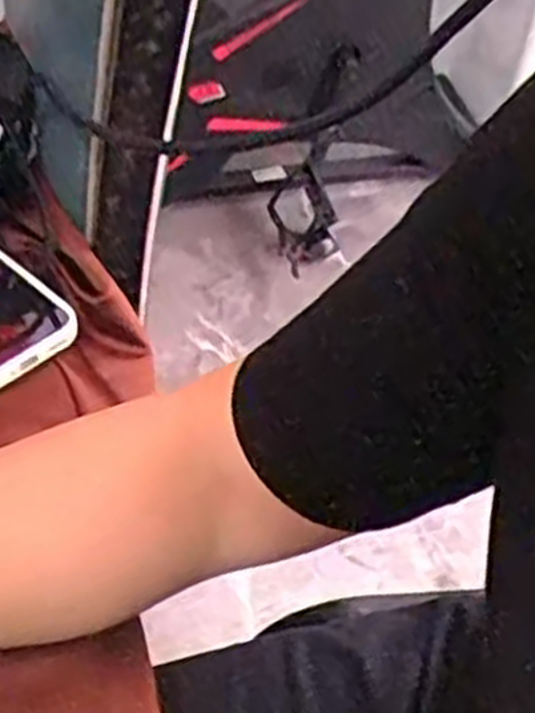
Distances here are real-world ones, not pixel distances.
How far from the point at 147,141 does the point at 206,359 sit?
931 millimetres

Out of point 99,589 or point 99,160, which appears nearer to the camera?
point 99,589

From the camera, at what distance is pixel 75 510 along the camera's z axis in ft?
1.266

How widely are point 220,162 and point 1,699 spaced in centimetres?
123.6

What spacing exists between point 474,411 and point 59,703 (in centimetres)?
20.6

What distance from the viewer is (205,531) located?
0.404 meters

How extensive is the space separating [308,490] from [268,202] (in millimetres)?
1267

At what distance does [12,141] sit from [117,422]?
0.226 metres

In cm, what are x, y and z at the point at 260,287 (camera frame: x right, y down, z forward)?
(-1.4, -10.0, 152.1)

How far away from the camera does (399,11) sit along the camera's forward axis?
155.1 centimetres

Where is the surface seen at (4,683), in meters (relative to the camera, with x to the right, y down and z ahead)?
(-0.110, 0.137, 0.380)

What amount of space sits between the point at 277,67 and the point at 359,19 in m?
0.143

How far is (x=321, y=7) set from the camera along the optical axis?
1450mm

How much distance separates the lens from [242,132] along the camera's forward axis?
1.517 meters

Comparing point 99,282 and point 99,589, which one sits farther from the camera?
point 99,282

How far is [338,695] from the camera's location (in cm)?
45.0

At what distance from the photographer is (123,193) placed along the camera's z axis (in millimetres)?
549

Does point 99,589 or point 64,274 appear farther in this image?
point 64,274

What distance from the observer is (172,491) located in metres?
0.398

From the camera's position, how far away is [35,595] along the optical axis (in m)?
0.380

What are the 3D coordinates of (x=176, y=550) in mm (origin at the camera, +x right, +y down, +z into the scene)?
(-39, 83, 402)
